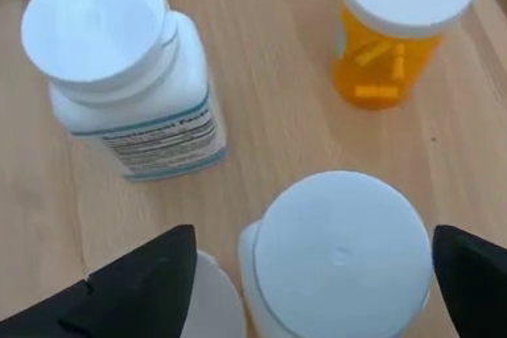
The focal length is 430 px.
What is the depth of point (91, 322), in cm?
6.0
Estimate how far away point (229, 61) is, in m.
0.206
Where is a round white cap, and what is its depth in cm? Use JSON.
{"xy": [342, 252], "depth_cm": 9.4}
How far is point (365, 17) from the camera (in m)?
0.139
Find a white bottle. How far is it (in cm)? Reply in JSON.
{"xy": [114, 46], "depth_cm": 11.2}
